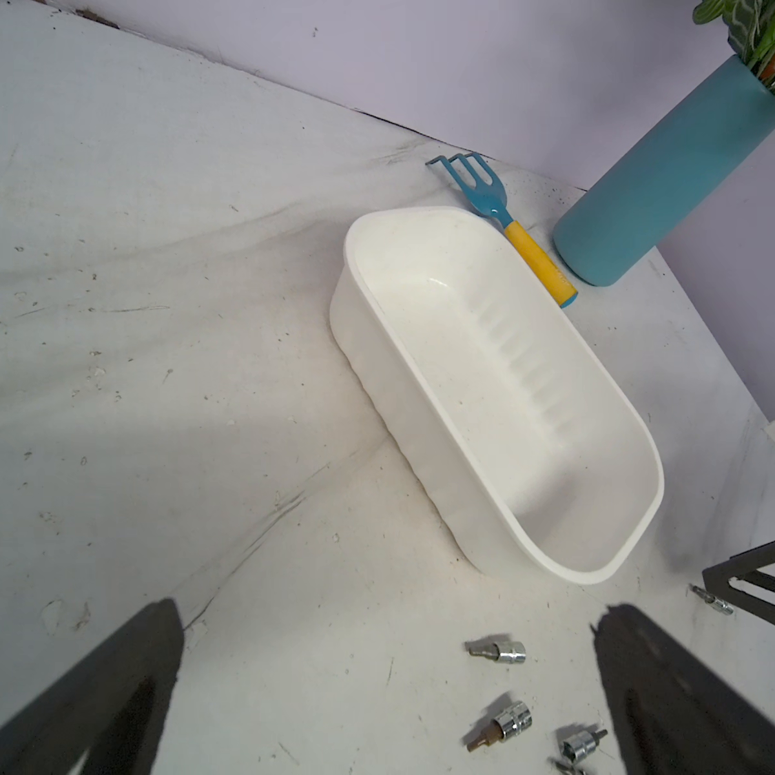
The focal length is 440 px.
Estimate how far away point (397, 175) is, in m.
0.448
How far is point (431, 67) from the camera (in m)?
0.453
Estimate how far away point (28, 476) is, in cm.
19.1
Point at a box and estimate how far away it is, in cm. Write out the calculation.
Position in the image: (391, 402)
Edges: (384, 210), (608, 577)
Size in the image = √((608 - 384)² + (577 - 210)²) = 430 px
Actual size ≈ 24.4 cm
Depth = focal length × actual size / size in the image = 440 × 24.4 / 430 = 25.0 cm
